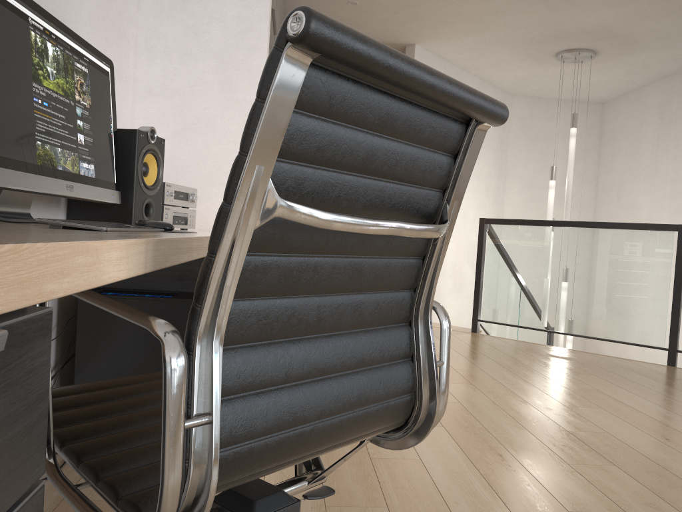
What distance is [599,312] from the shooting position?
4508 millimetres

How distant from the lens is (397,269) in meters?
0.93

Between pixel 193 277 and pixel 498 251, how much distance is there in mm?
3440

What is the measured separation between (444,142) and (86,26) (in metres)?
1.72

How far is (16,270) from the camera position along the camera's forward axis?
1.20ft

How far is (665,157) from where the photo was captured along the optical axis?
6.31m

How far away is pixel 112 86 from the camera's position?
1.90 meters

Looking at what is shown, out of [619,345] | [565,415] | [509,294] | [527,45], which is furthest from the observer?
[619,345]

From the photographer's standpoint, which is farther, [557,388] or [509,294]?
[509,294]

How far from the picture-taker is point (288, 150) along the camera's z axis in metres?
0.67

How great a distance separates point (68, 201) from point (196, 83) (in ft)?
3.30

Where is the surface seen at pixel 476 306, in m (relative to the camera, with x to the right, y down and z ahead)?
(1.18, 0.44, 5.14)

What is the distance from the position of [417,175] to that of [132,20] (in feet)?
7.39

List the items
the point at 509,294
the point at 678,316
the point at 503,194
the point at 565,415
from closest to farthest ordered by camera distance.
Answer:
the point at 565,415 → the point at 678,316 → the point at 509,294 → the point at 503,194

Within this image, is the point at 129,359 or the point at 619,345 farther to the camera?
the point at 619,345

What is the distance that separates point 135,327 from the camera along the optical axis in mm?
1934

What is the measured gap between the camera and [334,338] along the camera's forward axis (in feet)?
2.80

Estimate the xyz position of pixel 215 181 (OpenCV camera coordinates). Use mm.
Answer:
(-590, -349, 2778)

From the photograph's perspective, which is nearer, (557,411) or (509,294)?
(557,411)

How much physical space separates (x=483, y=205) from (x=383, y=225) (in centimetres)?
665

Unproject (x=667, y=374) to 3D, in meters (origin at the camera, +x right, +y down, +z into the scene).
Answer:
(2.14, 0.78, 3.87)

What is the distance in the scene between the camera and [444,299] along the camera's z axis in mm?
6609

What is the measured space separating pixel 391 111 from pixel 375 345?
36 cm
